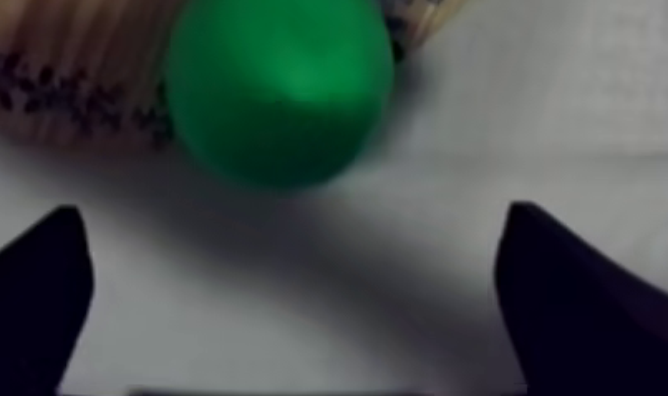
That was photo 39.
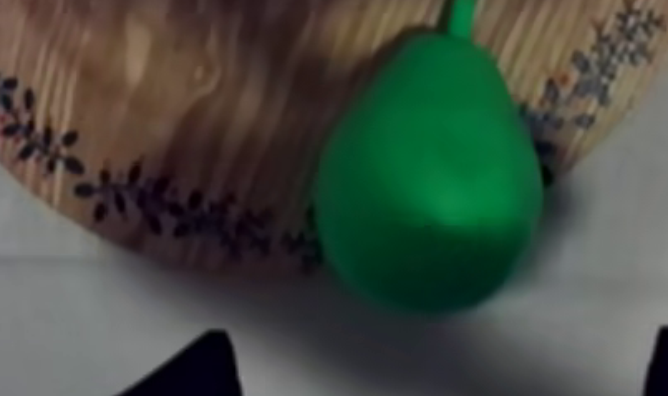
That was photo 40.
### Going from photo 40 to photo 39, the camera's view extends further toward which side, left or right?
Right

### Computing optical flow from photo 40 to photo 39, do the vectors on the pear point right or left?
Left

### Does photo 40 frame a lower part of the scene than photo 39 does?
No

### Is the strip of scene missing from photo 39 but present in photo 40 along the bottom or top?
Top

